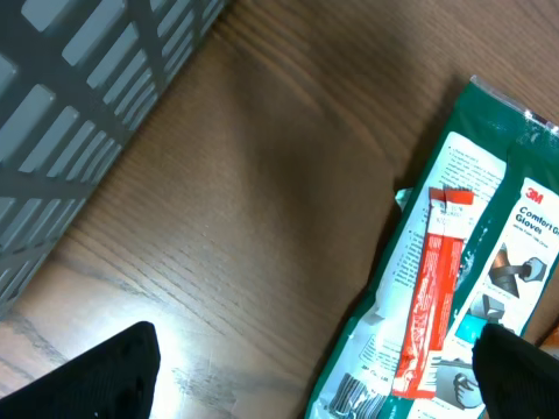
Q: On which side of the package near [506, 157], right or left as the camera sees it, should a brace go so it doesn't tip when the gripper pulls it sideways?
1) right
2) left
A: 2
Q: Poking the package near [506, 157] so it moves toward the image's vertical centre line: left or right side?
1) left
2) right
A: 2
